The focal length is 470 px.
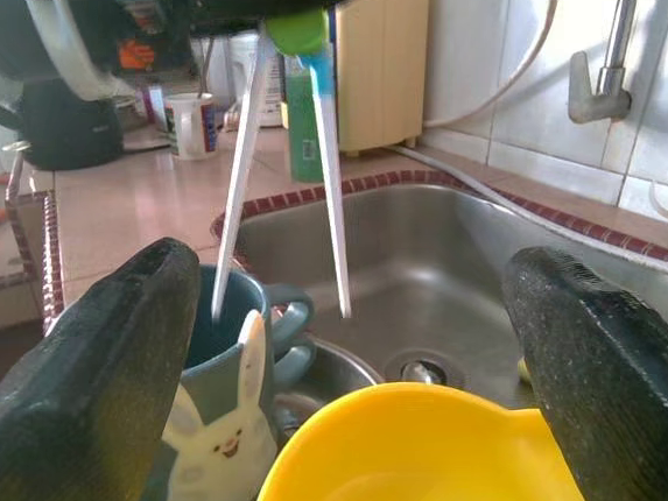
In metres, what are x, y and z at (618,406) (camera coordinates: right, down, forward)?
(0.039, 0.022, 0.066)

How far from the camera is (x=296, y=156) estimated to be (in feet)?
1.967

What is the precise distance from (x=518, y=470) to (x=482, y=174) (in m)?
0.522

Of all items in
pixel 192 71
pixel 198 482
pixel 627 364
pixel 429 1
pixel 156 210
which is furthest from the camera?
pixel 429 1

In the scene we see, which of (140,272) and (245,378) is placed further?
(245,378)

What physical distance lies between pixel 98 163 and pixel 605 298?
0.774m

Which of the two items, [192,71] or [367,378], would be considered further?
[367,378]

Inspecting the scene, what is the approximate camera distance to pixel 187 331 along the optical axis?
0.090 meters

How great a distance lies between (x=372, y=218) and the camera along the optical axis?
62.7 cm

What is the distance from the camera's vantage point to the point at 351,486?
0.147m

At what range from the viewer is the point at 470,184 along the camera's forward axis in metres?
0.588

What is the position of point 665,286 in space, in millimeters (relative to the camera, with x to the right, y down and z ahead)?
(283, 30, 405)

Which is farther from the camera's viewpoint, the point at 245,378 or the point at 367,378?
the point at 367,378

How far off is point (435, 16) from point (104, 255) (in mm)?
553

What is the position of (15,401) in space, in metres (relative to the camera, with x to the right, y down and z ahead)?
(-0.036, 0.017, 0.052)

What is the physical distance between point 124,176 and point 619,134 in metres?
0.633

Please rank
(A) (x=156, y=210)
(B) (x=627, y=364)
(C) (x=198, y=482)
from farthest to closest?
(A) (x=156, y=210) → (C) (x=198, y=482) → (B) (x=627, y=364)

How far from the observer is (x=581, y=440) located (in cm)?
7.5

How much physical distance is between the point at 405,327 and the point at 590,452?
1.724 ft

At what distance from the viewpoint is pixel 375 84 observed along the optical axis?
0.640 metres

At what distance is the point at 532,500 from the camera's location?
0.148m

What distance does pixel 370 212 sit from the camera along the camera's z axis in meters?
0.622

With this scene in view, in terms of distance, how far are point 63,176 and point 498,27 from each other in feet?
2.103
